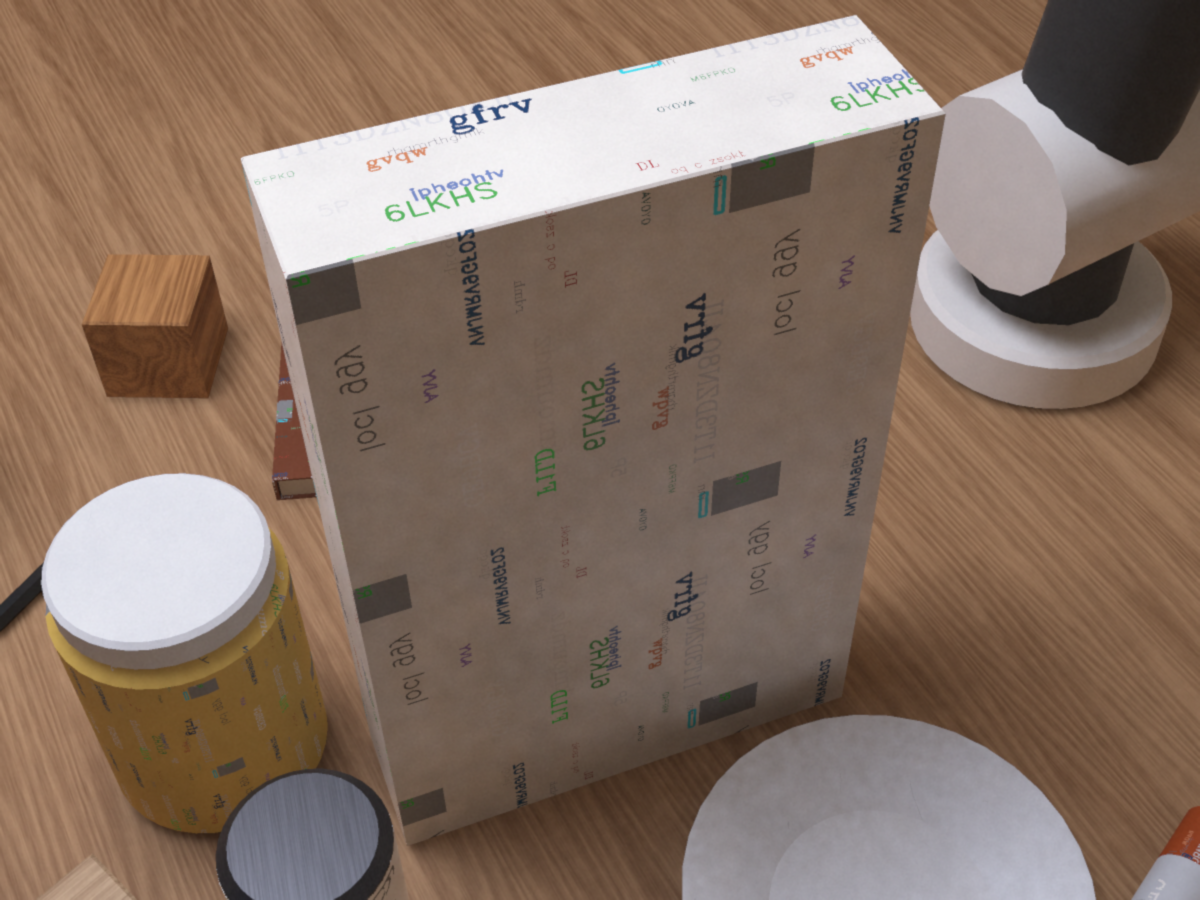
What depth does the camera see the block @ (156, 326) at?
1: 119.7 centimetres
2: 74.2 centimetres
2
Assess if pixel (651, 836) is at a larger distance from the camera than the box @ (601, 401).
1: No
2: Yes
2
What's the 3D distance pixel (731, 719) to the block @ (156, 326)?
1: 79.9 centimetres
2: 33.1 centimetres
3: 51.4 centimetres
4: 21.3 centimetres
2
